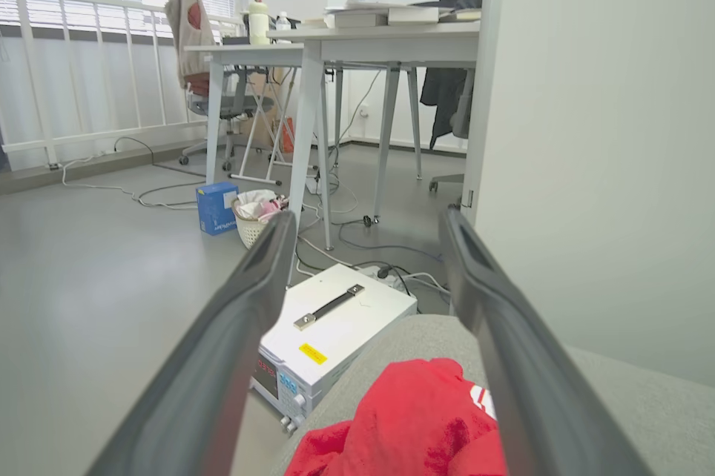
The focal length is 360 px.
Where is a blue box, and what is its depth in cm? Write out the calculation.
Location: (219, 193)
Opposite edges: (216, 183), (222, 231)
Size in the image = sqrt((222 - 216)**2 + (231 - 183)**2) = 48 px
Actual size ~ 21.1 cm
Depth = focal length * actual size / size in the image = 360 * 21.1 / 48 = 158.3 cm
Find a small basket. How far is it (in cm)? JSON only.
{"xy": [245, 230], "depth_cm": 137.5}
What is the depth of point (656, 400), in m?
0.331
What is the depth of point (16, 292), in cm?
116.2
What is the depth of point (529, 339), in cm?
6.3
